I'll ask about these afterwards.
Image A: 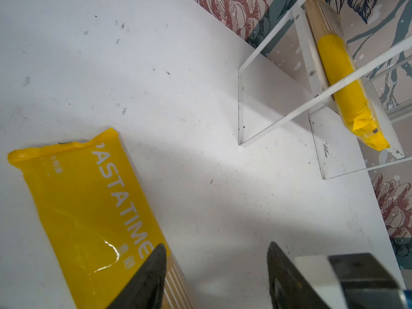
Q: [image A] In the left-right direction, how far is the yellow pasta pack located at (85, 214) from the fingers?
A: left 11.9 cm
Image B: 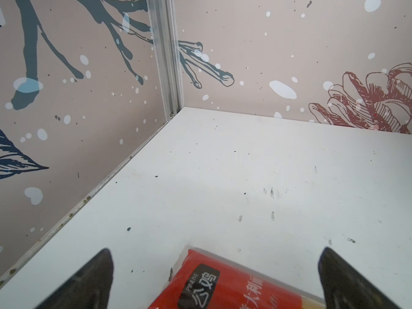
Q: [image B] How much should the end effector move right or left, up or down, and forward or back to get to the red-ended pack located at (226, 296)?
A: right 1.1 cm, then down 8.5 cm, then forward 3.0 cm
